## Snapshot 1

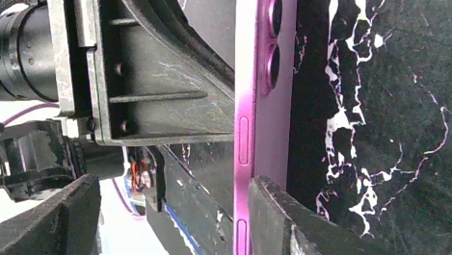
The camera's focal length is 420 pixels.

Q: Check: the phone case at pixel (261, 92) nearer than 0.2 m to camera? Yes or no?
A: Yes
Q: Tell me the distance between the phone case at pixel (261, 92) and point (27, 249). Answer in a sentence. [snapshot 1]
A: I'd say 0.096 m.
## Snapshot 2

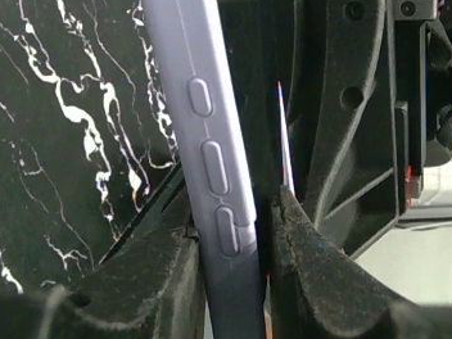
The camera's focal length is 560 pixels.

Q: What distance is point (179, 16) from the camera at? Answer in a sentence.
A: Its depth is about 0.091 m.
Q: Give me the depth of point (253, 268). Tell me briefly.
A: 0.111 m from the camera.
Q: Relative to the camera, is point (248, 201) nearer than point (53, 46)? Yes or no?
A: Yes
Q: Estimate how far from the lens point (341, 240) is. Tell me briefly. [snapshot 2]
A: Approximately 0.226 m.
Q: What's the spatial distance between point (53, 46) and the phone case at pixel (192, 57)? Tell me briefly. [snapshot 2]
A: Straight line: 0.335 m.
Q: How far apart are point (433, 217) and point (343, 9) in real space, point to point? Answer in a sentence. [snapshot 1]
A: I get 0.085 m.
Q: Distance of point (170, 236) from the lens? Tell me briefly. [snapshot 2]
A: 0.103 m, roughly.
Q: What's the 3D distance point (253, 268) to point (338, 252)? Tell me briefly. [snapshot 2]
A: Somewhere around 0.022 m.
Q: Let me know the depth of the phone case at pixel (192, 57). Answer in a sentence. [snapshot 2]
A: That's 0.094 m.
